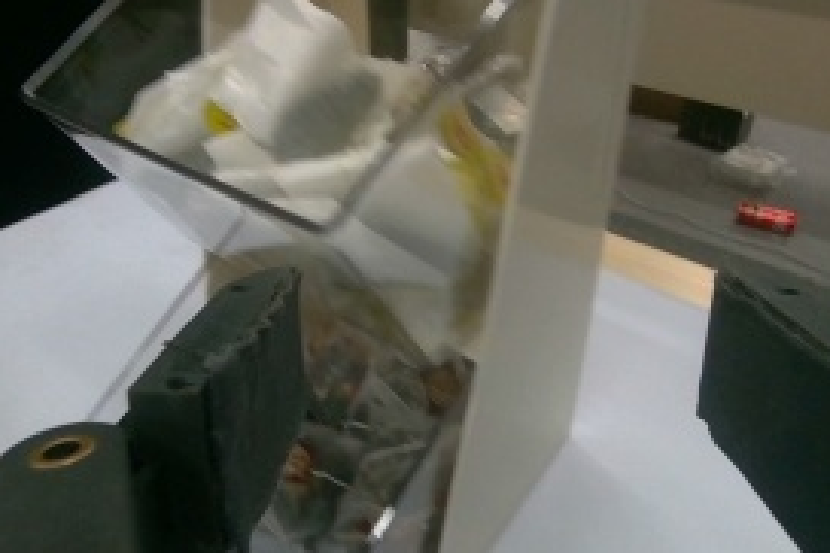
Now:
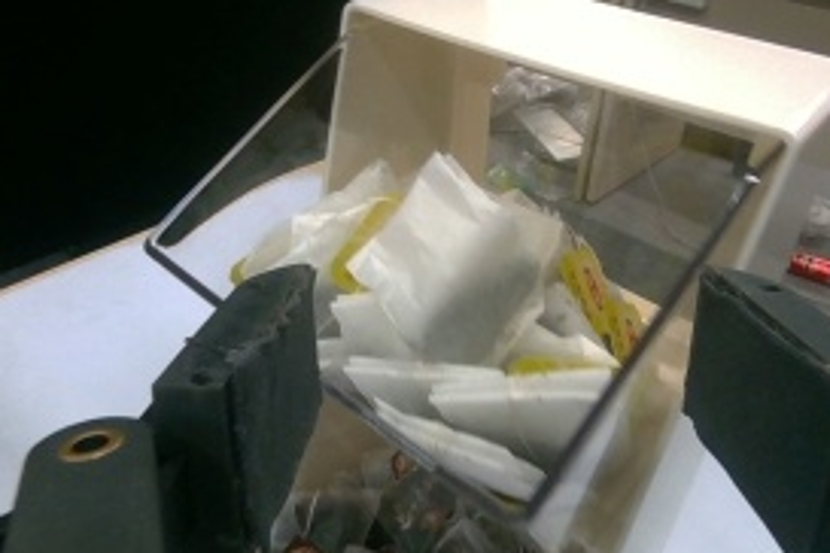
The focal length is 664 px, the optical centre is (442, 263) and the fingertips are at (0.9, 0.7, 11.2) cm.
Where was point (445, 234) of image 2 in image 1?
[284, 43]
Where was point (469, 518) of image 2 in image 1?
[380, 376]
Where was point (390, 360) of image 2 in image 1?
[251, 168]
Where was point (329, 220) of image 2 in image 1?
[198, 69]
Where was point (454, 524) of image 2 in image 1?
[365, 384]
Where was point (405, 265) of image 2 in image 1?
[254, 78]
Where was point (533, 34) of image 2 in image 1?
out of view
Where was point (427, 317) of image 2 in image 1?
[274, 118]
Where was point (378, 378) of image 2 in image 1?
[239, 178]
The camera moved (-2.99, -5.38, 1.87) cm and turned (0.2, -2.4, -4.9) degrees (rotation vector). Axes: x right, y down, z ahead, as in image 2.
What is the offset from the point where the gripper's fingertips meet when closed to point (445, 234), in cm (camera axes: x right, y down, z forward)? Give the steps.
Match in image 1: (284, 43)
Lens distortion: small
Without the rotation = (284, 43) rotated by (-0.2, 2.4, 4.9) degrees = (332, 36)
Parallax in y = 36 − 234 = -198 px
Pixels from centre = 36 − 263 = -227 px
Depth = (focal length × move down − pixels from centre × move ahead) ÷ parallax = (664 × (-5.38) − (-227) × 1.87) ÷ (-198) = (-3572.32 − (-424.49)) ÷ (-198) = -3147.83 ÷ (-198) = 15.9 cm
Right of the camera = (x − centre x) × depth ÷ focal length = (445 − 442) × 15.9 ÷ 664 = 0.1 cm
Down from the camera = (y − centre y) × depth ÷ focal length = (234 − 263) × 15.9 ÷ 664 = -0.7 cm
Offset = (right, down, depth) − fingertips = (0.1, -0.7, 15.9) − (0.9, 0.7, 11.2) = (-0.8, -1.4, 4.7) cm
Between the fingers? no
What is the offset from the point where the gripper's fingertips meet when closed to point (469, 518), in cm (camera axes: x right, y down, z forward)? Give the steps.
Match in image 1: (380, 376)
Lens distortion: small
Without the rotation = (380, 376) rotated by (-0.2, 2.4, 4.9) degrees = (398, 373)
Parallax in y = 373 − 518 = -145 px
Pixels from centre = 373 − 263 = 110 px
Depth = (focal length × move down − pixels from centre × move ahead) ÷ parallax = (664 × (-5.38) − 110 × 1.87) ÷ (-145) = (-3572.32 − 205.7) ÷ (-145) = -3778.02 ÷ (-145) = 26.1 cm
Right of the camera = (x − centre x) × depth ÷ focal length = (469 − 442) × 26.1 ÷ 664 = 1.1 cm
Down from the camera = (y − centre y) × depth ÷ focal length = (518 − 263) × 26.1 ÷ 664 = 10.0 cm
Offset = (right, down, depth) − fingertips = (1.1, 10.0, 26.1) − (0.9, 0.7, 11.2) = (0.2, 9.3, 14.9) cm
Between the fingers? no
